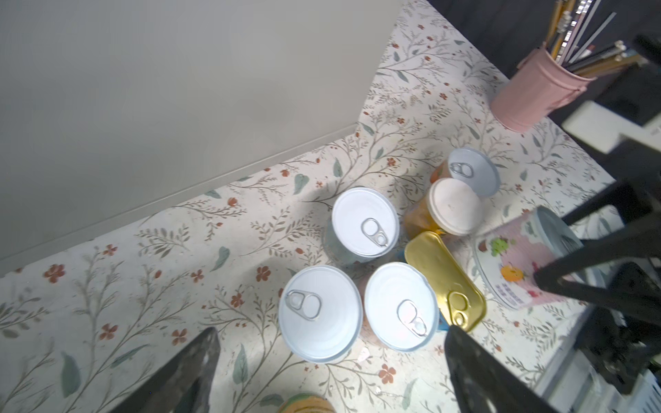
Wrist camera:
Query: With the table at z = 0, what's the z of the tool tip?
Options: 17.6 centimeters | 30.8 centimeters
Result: 17.6 centimeters
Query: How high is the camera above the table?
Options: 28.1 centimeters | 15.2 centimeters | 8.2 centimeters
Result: 28.1 centimeters
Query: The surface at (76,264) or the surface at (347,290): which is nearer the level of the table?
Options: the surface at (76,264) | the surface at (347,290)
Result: the surface at (76,264)
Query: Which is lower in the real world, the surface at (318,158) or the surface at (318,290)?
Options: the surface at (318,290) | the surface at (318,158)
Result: the surface at (318,158)
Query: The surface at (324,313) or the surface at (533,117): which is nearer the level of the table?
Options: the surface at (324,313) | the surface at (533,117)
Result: the surface at (533,117)
